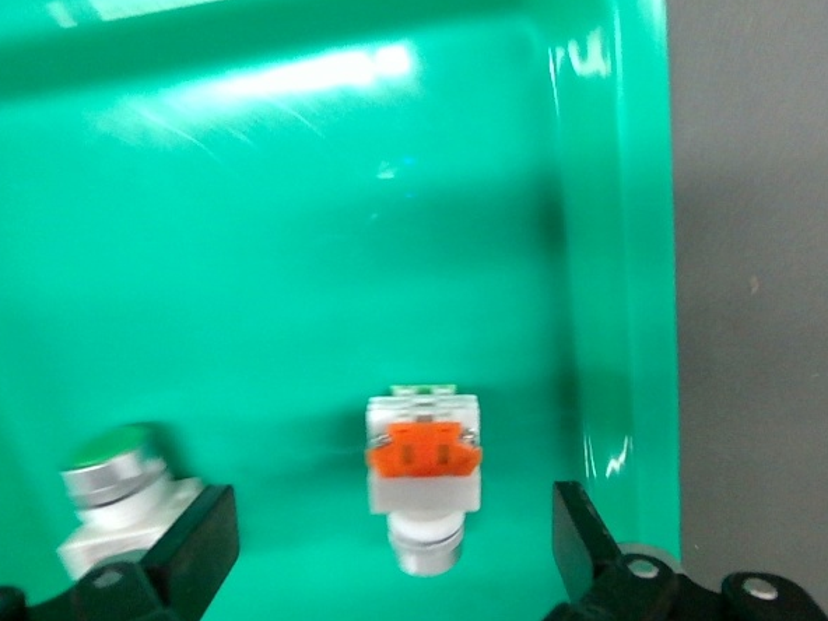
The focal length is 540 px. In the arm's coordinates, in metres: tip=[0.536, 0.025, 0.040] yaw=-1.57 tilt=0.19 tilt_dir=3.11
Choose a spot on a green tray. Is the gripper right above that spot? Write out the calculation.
Green tray: pixel (279, 196)
Spot straight below the gripper: (400, 483)
Offset right in the picture: about -0.038 m
Offset up in the picture: about 0.095 m
Picture right, in the arm's axes = (cos(yaw), sin(yaw)) = (cos(-1.57), sin(-1.57)) = (0.001, -1.000)
Picture up, in the arm's axes = (-sin(yaw), cos(yaw)) = (1.000, 0.001)
Move = offset right * picture right + offset up * picture up = -0.038 * (0.001, -1.000) + 0.095 * (1.000, 0.001) = (0.095, 0.038) m
New position = tip + move = (0.536, 0.025) + (0.095, 0.038) = (0.631, 0.063) m
Length of the move = sqrt(0.095^2 + 0.038^2) = 0.102 m
Lined up (within 0.02 m)? 0.102 >= 0.02, so no
